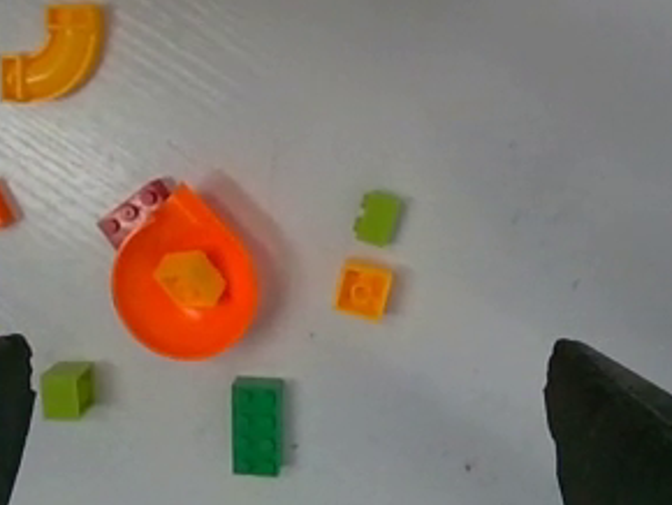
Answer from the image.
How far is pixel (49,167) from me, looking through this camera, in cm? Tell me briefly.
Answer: The distance between the lens and pixel (49,167) is 30.3 cm.
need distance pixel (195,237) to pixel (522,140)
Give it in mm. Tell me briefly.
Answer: Between pixel (195,237) and pixel (522,140), the distance is 107 mm.
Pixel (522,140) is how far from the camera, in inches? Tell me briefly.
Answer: Pixel (522,140) sits 11.2 in from the camera.
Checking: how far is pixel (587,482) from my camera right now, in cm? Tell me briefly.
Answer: The estimated depth of pixel (587,482) from the camera is 12.6 cm.
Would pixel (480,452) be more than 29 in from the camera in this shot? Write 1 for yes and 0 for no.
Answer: 0
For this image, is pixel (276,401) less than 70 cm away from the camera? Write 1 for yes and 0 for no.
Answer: 1
